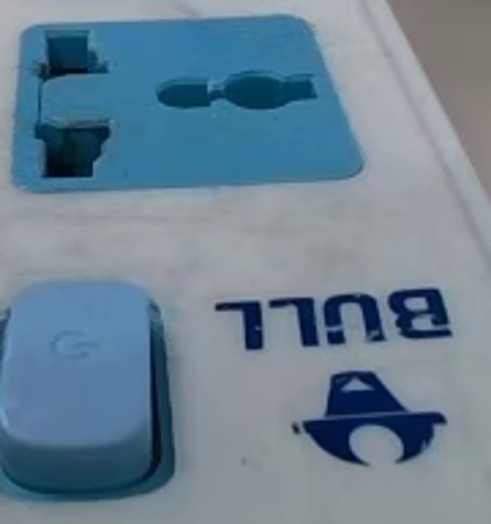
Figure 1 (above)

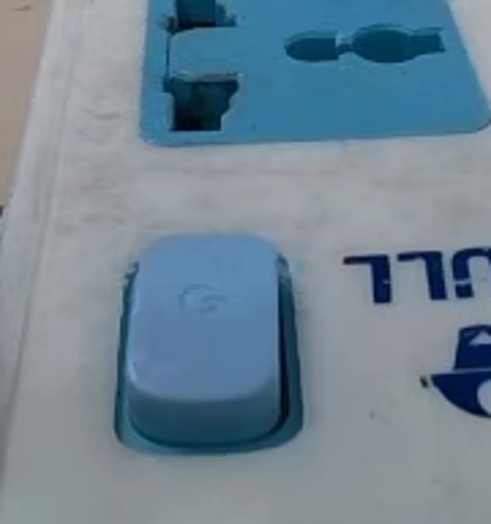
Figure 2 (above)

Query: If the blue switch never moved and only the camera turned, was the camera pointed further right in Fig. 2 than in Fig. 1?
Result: No.
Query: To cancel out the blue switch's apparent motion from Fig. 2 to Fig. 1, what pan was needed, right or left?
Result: Left.
